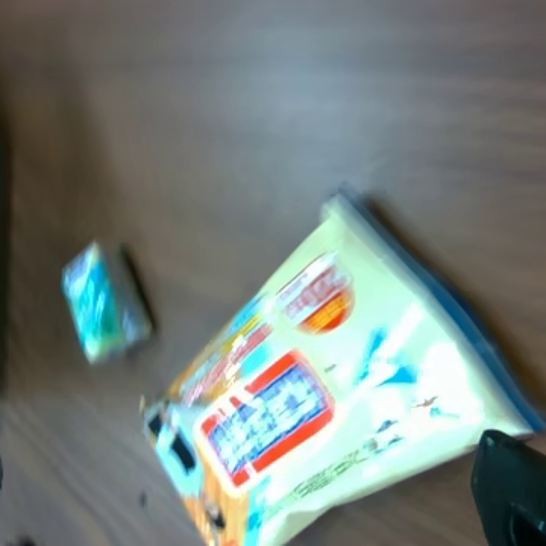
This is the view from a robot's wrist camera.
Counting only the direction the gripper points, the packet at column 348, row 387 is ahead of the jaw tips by 12.8 cm.
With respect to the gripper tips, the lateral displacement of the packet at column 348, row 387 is 5.5 cm right.
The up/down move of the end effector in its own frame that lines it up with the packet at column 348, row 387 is 8.3 cm down.
